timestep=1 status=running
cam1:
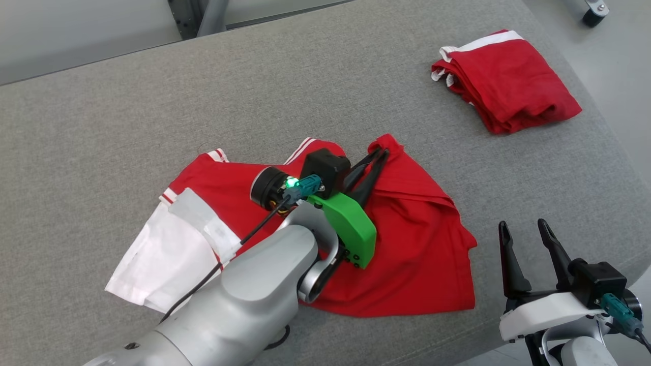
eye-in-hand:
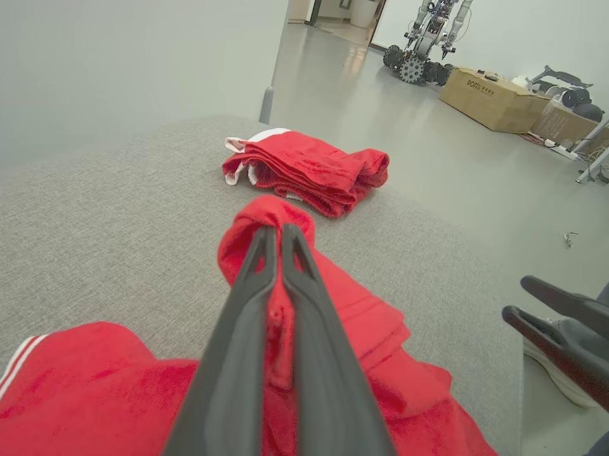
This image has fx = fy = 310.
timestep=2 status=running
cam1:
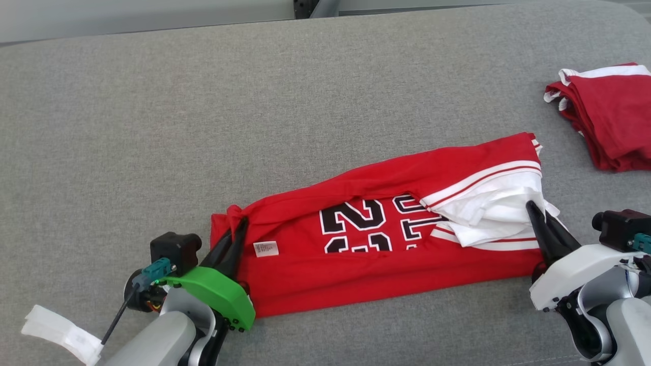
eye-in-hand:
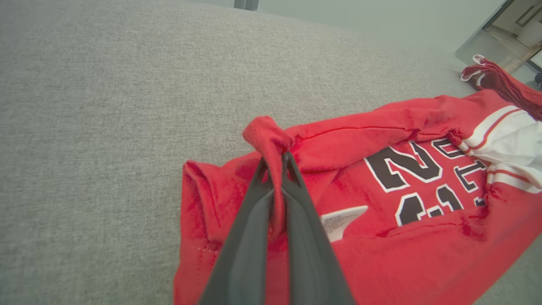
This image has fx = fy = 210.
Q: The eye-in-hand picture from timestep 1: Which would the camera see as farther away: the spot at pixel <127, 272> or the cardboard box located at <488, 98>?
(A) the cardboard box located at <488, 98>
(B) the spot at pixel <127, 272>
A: A
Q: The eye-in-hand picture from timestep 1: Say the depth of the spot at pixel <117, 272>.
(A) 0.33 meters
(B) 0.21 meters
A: B
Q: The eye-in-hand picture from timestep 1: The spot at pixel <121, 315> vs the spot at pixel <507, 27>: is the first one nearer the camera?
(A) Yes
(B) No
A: A
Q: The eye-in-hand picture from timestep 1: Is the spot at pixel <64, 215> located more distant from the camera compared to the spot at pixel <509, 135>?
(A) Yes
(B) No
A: B
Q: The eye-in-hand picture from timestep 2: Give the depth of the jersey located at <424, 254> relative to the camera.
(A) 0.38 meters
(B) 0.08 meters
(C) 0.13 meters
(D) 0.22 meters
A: C
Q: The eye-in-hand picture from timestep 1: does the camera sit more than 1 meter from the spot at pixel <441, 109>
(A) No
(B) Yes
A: B
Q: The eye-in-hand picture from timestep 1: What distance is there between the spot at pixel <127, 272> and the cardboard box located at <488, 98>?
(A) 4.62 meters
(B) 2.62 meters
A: B
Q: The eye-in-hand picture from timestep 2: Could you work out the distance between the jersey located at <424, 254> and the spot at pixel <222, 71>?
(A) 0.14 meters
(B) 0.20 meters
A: B
